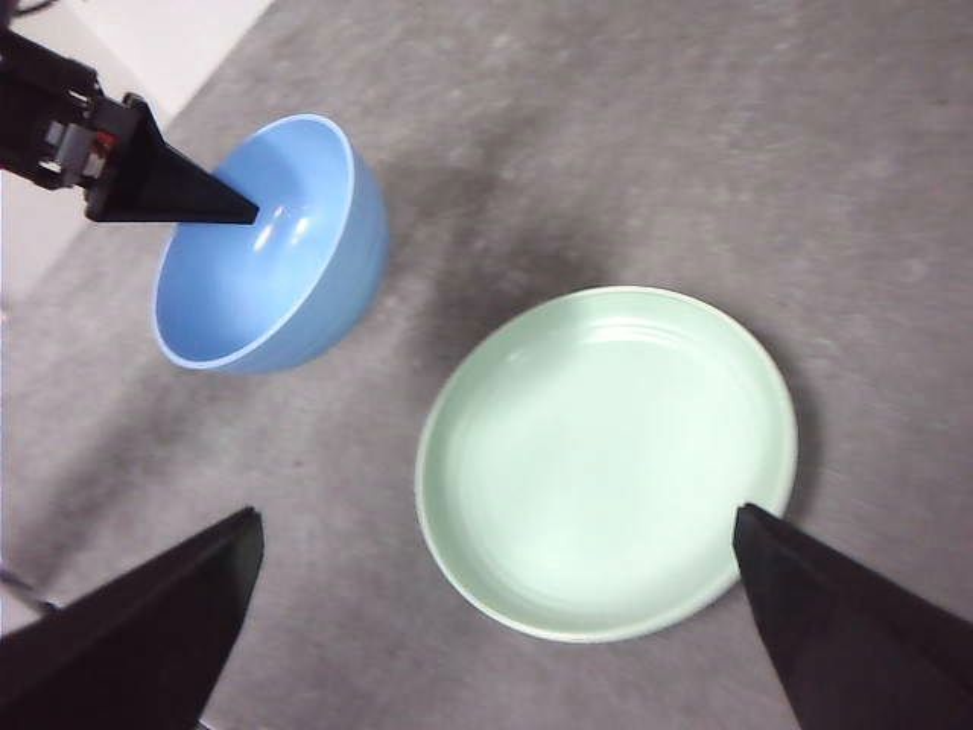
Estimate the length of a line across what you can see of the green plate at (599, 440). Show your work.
Real size ≈ 19.6 cm
Edge pixels: (498, 619), (709, 305)
Size in the image = √((709 − 498)² + (619 − 305)²) = 378 px
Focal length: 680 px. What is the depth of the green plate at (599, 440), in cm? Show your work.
Depth = focal length × real size / size in the image = 680 × 19.6 / 378 = 35.3 cm
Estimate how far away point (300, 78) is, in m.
0.746
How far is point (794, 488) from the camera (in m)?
0.330
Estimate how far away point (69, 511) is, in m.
0.522
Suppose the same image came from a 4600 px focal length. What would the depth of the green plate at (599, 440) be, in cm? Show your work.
Depth = focal length × real size / size in the image = 4600 × 19.6 / 378 = 238.5 cm
